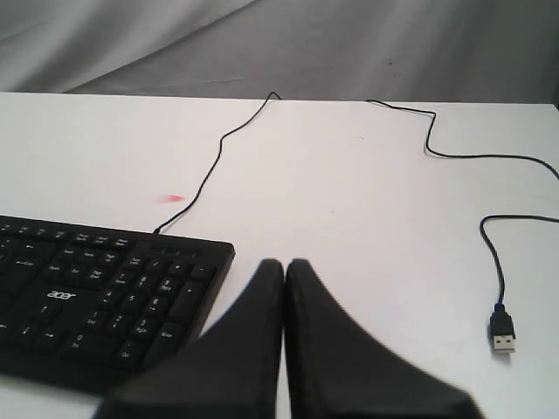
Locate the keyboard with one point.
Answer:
(97,292)

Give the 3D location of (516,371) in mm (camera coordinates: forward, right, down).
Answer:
(293, 160, 121)

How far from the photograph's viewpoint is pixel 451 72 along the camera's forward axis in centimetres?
117.2

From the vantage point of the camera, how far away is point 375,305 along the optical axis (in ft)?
1.129

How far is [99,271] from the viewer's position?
0.346m

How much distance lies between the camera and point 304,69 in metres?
1.219

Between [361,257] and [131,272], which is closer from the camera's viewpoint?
[131,272]

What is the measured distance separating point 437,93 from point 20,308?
3.771 feet

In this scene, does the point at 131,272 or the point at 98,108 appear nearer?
the point at 131,272

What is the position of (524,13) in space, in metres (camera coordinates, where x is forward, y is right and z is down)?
(1.062, 0.600, -0.437)

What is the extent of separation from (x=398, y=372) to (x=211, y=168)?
0.481 meters

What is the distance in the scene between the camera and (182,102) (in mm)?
716

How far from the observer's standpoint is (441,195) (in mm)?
464

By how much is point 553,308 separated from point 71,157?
1.809ft

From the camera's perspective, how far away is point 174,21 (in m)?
1.172

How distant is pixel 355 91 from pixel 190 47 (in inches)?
18.91

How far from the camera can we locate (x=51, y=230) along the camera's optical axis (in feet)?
1.285

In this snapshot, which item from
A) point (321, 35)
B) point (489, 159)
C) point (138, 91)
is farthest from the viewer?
point (138, 91)
